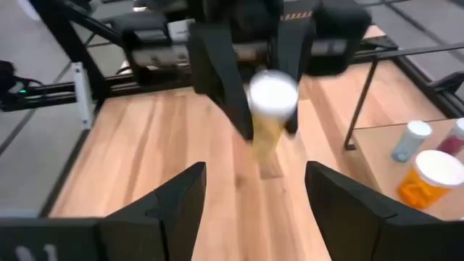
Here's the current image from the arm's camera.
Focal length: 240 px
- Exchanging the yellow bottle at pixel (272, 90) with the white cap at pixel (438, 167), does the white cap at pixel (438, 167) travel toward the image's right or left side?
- Left
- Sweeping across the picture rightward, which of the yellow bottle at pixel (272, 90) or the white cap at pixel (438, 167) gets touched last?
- The white cap
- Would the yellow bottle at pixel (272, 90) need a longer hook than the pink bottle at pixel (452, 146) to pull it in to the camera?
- No
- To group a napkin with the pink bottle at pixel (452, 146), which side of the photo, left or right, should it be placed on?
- Right
